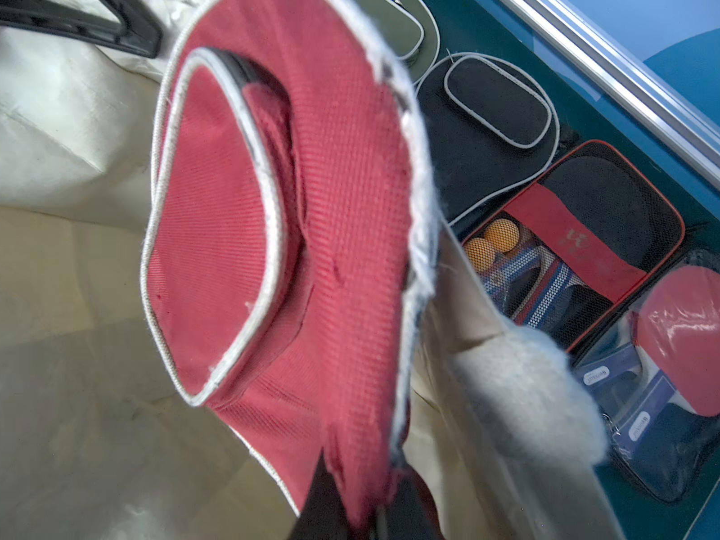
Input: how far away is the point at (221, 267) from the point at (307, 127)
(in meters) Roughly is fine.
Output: The point at (221, 267) lies at a distance from the point at (307, 127) of about 0.07 m.
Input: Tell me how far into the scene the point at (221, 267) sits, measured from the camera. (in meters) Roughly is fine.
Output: In camera coordinates, the point at (221, 267) has a depth of 0.11 m.
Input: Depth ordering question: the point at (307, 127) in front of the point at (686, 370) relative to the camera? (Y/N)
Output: Y
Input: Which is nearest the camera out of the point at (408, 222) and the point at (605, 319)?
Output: Of the point at (408, 222) and the point at (605, 319), the one in front from the camera's view is the point at (408, 222).
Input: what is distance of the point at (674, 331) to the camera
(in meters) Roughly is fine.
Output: The estimated depth of the point at (674, 331) from the camera is 0.38 m.
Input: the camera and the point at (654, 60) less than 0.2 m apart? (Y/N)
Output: N
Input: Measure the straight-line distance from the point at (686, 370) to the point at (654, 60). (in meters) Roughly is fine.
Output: Going straight from the point at (686, 370) to the point at (654, 60) covers 0.35 m.
